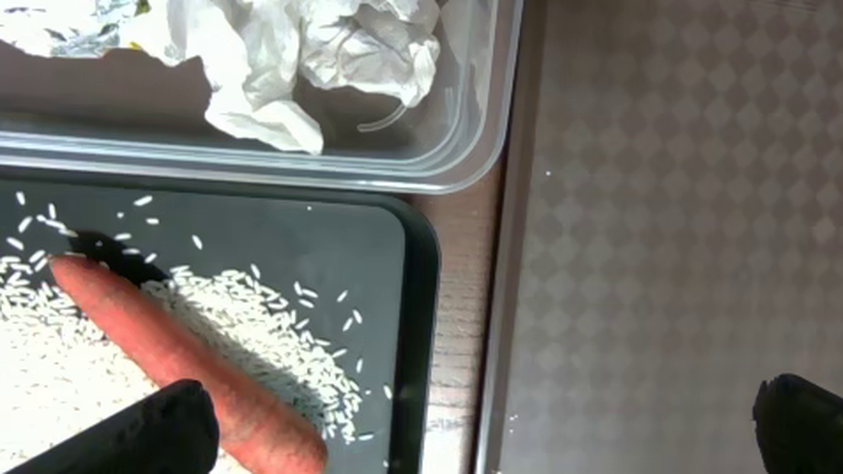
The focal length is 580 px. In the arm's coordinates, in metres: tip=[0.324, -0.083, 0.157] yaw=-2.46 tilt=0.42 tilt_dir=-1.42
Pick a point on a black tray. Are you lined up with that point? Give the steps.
Black tray: pixel (341, 241)
Going straight down, the gripper lands at: (396, 246)
Offset right in the picture ≈ -0.023 m
Offset up in the picture ≈ 0.003 m
Picture right, in the arm's axes = (cos(yaw), sin(yaw)) = (cos(-2.46), sin(-2.46)) = (-0.777, -0.630)
Picture up, in the arm's axes = (-sin(yaw), cos(yaw)) = (0.630, -0.777)
Move = offset right × picture right + offset up × picture up = -0.023 × (-0.777, -0.630) + 0.003 × (0.630, -0.777) = (0.020, 0.012) m
New position = tip + move = (0.324, -0.083) + (0.020, 0.012) = (0.344, -0.071) m
Distance to move = √(0.020² + 0.012²) = 0.023 m
Lined up (within 0.02 m)? 0.023 ≥ 0.02, so no
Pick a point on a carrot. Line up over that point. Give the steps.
Carrot: pixel (271, 437)
Going straight down, the gripper lands at: (396, 246)
Offset right in the picture ≈ -0.051 m
Offset up in the picture ≈ -0.071 m
Picture right, in the arm's axes = (cos(yaw), sin(yaw)) = (cos(-2.46), sin(-2.46)) = (-0.777, -0.630)
Picture up, in the arm's axes = (-sin(yaw), cos(yaw)) = (0.630, -0.777)
Move = offset right × picture right + offset up × picture up = -0.051 × (-0.777, -0.630) + (-0.071) × (0.630, -0.777) = (-0.005, 0.087) m
New position = tip + move = (0.324, -0.083) + (-0.005, 0.087) = (0.319, 0.004) m
Distance to move = √((-0.005)² + 0.087²) = 0.087 m
Lined up to begin with (within 0.02 m)? 0.087 ≥ 0.02, so no
